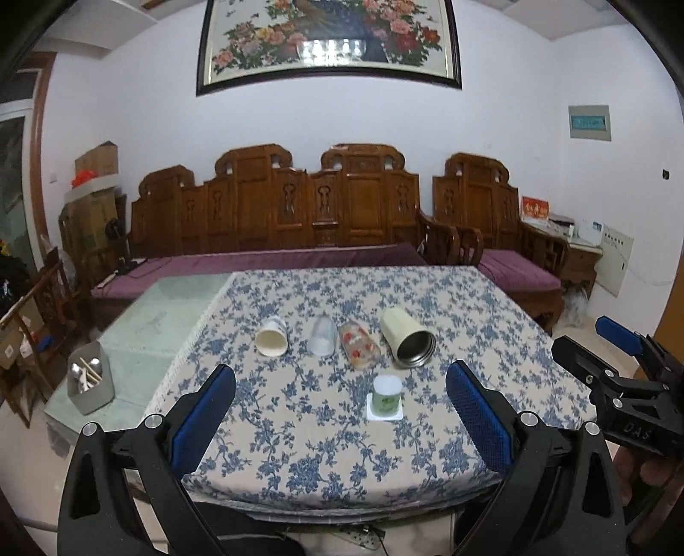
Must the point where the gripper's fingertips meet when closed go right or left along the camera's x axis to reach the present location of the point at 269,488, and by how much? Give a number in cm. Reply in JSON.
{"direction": "left", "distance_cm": 10.2}

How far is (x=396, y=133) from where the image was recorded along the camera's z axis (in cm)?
143.8

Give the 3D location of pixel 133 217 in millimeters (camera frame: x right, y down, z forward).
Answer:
(-1625, -576, 1507)

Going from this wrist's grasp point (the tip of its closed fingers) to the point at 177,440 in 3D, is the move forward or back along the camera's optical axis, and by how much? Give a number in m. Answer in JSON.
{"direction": "back", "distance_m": 0.069}

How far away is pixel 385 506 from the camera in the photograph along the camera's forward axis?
0.993 feet

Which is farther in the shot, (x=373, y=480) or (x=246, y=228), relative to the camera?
(x=246, y=228)

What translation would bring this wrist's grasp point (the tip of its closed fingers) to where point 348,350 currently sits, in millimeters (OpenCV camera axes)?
(13, 84, 384)

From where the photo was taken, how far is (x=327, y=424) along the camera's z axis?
399 millimetres

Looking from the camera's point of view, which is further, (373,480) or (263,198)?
(263,198)

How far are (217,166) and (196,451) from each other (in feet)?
5.987

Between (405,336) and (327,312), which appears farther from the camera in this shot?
(327,312)

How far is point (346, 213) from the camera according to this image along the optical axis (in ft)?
5.148

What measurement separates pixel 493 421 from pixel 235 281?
952 mm

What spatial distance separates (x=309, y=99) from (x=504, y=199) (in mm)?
1490

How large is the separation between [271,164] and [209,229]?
23.30 inches

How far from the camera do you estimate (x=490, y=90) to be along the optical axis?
1254 millimetres

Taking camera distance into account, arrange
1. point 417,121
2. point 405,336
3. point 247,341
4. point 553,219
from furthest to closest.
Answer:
point 553,219 > point 417,121 > point 247,341 > point 405,336

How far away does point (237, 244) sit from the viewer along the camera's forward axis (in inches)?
62.75

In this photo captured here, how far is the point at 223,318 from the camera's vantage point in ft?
2.257

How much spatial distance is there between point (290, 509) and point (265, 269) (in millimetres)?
1156

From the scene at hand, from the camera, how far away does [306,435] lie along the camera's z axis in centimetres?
37.9

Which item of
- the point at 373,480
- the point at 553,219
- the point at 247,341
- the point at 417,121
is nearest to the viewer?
the point at 373,480

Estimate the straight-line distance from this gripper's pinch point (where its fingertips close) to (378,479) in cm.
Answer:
29.8

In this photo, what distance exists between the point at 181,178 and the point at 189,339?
4.823 feet

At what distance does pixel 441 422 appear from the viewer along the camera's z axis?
0.388 m

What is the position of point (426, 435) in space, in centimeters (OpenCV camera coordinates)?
(14.0, 23.7, 36.9)

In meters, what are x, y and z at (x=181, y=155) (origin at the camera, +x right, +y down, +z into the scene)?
(-1.139, -0.965, 1.426)
